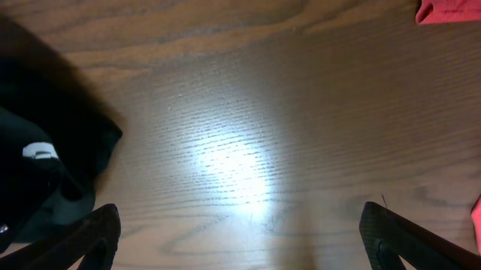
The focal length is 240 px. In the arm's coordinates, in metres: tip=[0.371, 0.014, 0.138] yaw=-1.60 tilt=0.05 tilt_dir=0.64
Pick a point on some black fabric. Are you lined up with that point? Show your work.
Black fabric: pixel (47, 194)
Where the gripper would land: (244, 110)
Error right in the picture: about -0.194 m
Error up in the picture: about -0.080 m
Picture right, in the arm's axes = (cos(yaw), sin(yaw)) = (cos(-1.60), sin(-1.60)) = (-0.029, -1.000)
Picture up, in the arm's axes = (-sin(yaw), cos(yaw)) = (1.000, -0.029)
Move = error right * picture right + error up * picture up = -0.194 * (-0.029, -1.000) + (-0.080) * (1.000, -0.029) = (-0.074, 0.196) m
New position = tip + move = (0.371, 0.014) + (-0.074, 0.196) = (0.297, 0.210) m
Length of the move = sqrt((-0.074)^2 + 0.196^2) = 0.210 m
Lined up (within 0.02 m)? 0.210 >= 0.02, so no
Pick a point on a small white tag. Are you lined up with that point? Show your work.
Small white tag: pixel (39, 150)
Where the gripper would land: (244, 110)
Error right in the picture: about -0.197 m
Error up in the picture: about -0.036 m
Picture right, in the arm's axes = (cos(yaw), sin(yaw)) = (cos(-1.60), sin(-1.60)) = (-0.029, -1.000)
Picture up, in the arm's axes = (-sin(yaw), cos(yaw)) = (1.000, -0.029)
Move = error right * picture right + error up * picture up = -0.197 * (-0.029, -1.000) + (-0.036) * (1.000, -0.029) = (-0.030, 0.198) m
New position = tip + move = (0.371, 0.014) + (-0.030, 0.198) = (0.341, 0.212) m
Length of the move = sqrt((-0.030)^2 + 0.198^2) = 0.200 m
Lined up (within 0.02 m)? 0.200 >= 0.02, so no
